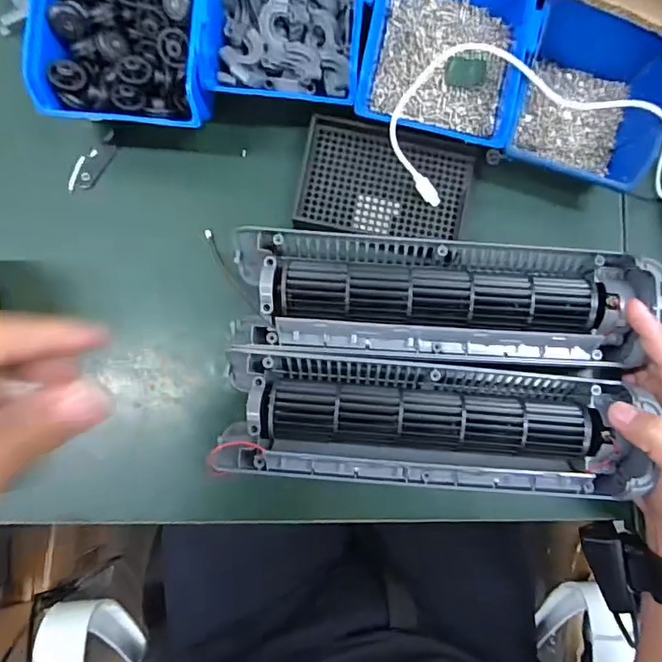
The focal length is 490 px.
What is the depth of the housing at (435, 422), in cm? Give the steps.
Edge pixels: (221, 436), (655, 472)
True size ≈ 31.5 cm
Size in the image = √((655 - 221)² + (472 - 436)²) = 435 px
Depth = focal length × true size / size in the image = 490 × 31.5 / 435 = 35.5 cm
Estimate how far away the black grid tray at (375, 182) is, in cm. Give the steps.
Edge pixels: (302, 168), (467, 197)
True size ≈ 13.5 cm
Size in the image = √((467 - 302)² + (197 - 168)²) = 168 px
Depth = focal length × true size / size in the image = 490 × 13.5 / 168 = 39.4 cm
